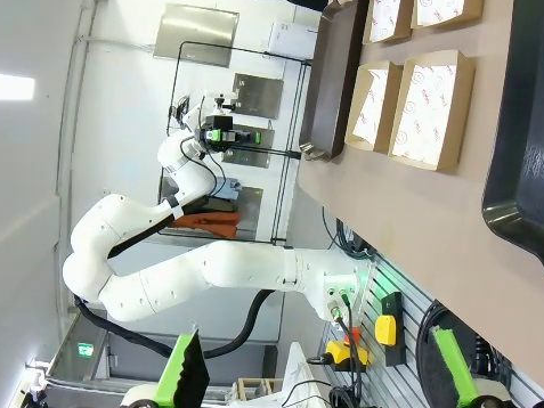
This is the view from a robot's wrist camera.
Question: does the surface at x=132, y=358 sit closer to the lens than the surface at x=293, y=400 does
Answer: nope

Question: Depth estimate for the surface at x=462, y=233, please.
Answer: 0.41 m

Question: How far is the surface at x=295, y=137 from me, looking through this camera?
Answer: 4.34 m

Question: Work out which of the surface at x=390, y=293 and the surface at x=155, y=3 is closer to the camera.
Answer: the surface at x=390, y=293

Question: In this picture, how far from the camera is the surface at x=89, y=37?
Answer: 3.86 m

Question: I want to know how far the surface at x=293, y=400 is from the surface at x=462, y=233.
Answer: 0.90 m

